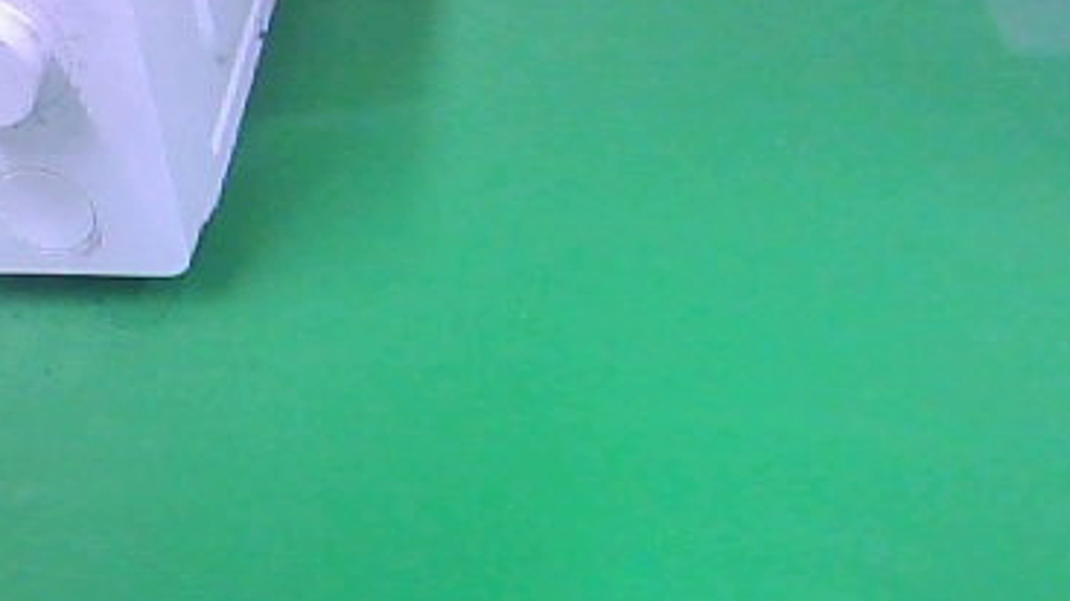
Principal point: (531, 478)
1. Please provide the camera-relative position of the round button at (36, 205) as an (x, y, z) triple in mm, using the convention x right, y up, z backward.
(-171, 93, -507)
